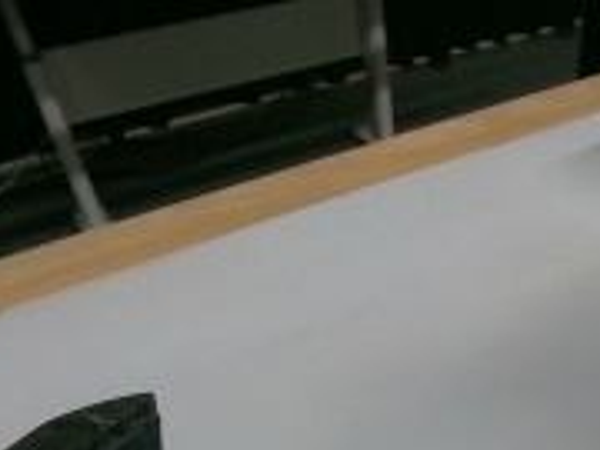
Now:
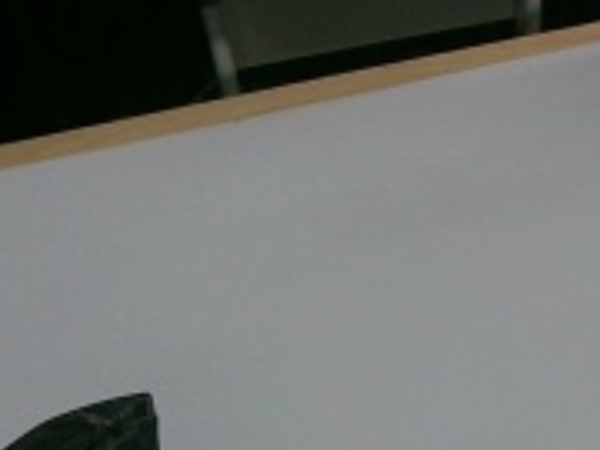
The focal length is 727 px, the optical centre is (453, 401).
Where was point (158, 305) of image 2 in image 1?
out of view
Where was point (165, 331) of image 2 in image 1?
out of view
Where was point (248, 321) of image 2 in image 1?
out of view
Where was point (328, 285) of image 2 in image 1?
out of view
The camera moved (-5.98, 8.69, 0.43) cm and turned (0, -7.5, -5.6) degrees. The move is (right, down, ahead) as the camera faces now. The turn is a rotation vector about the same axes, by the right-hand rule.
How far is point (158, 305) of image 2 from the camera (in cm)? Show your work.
In image 1: out of view, so can't triangulate
Depth ≈ 26.2 cm
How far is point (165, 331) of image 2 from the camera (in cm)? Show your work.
In image 1: out of view, so can't triangulate
Depth ≈ 24.9 cm
